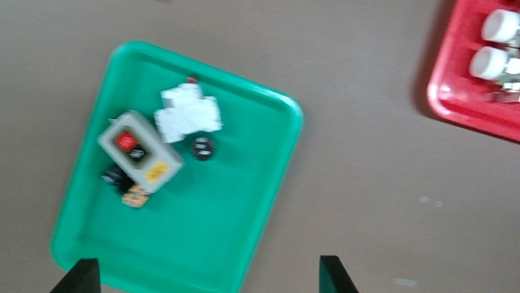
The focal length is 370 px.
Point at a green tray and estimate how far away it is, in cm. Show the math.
Pixel: (179, 251)
Edge pixels: (132, 292), (215, 68)
Apparent size = sqrt((215 - 132)**2 + (292 - 68)**2) = 239 px
Real size ~ 32.9 cm
Depth = focal length * real size / apparent size = 370 * 32.9 / 239 = 50.9 cm
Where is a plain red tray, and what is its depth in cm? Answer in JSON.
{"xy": [457, 95], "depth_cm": 51.1}
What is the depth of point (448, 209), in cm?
53.3
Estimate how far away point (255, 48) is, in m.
0.504
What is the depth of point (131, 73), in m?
0.500
